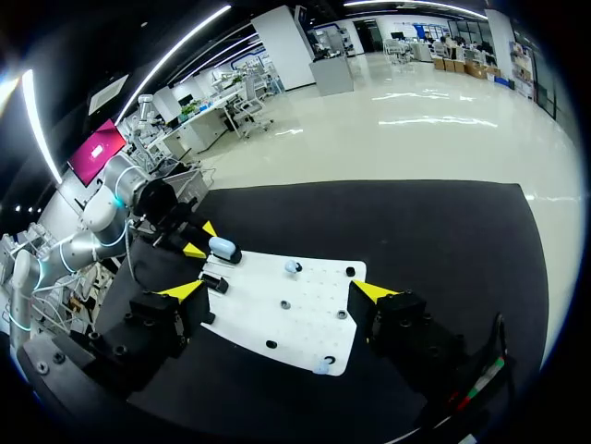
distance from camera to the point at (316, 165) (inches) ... 73.1
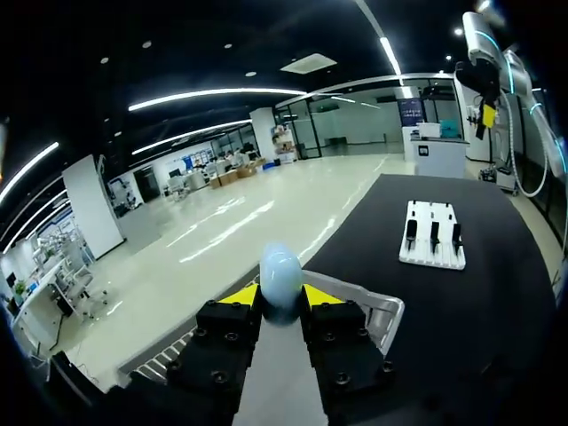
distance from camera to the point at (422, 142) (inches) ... 76.7
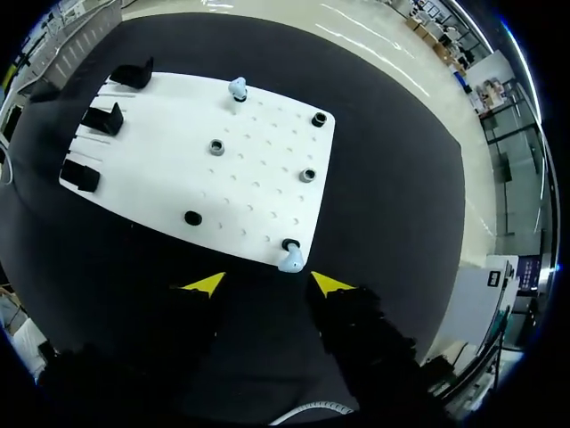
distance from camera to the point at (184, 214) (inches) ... 5.6
